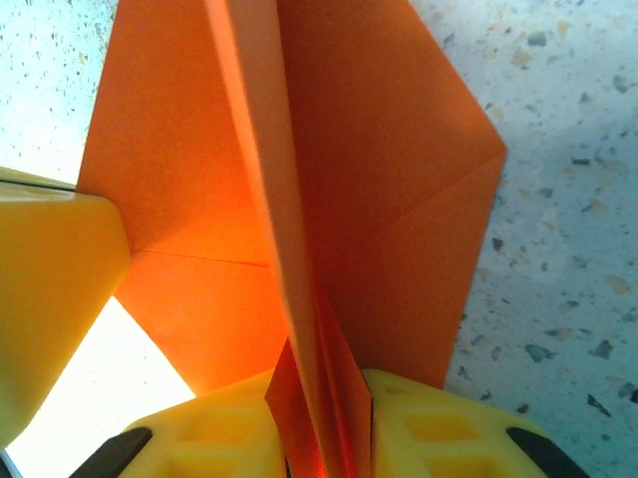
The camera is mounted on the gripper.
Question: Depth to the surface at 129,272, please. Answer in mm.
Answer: approx. 113 millimeters

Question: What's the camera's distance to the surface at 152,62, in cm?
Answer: approx. 9.4 centimeters

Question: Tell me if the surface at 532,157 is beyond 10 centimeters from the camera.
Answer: no

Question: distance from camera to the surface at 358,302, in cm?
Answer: approx. 8.7 centimeters

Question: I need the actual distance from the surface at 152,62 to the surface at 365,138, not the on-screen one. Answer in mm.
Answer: approx. 57 millimeters

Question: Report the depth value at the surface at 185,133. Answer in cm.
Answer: approx. 9.7 centimeters

